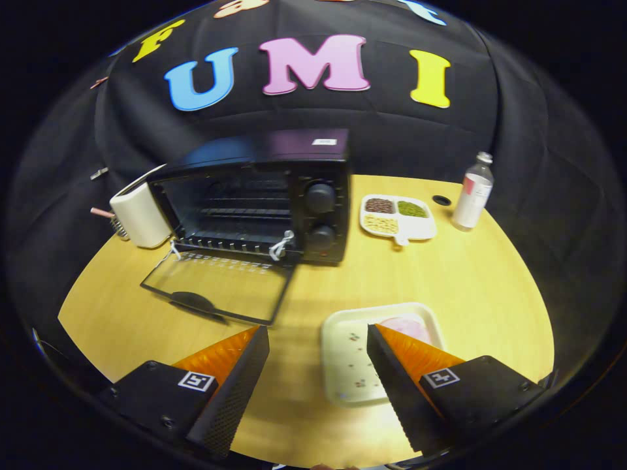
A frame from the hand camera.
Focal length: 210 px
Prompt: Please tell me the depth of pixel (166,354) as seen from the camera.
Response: 21.1 cm.

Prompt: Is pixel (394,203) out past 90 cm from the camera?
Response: No.

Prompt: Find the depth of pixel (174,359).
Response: 20.6 cm.

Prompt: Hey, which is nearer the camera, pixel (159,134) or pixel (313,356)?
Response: Pixel (313,356).

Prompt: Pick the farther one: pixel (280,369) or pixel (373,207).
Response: Pixel (373,207).

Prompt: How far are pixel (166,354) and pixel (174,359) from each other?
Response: 1.9 cm.

